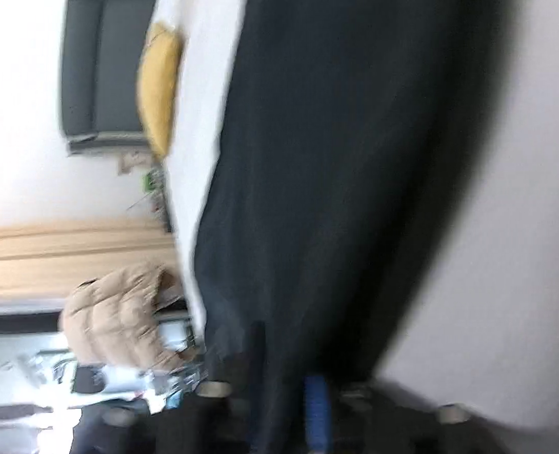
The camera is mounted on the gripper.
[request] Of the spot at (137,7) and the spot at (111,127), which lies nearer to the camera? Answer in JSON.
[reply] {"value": "spot at (137,7)"}
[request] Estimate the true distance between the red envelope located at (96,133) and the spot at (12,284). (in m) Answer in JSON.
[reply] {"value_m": null}
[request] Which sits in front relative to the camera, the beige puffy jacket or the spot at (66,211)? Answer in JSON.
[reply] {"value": "beige puffy jacket"}
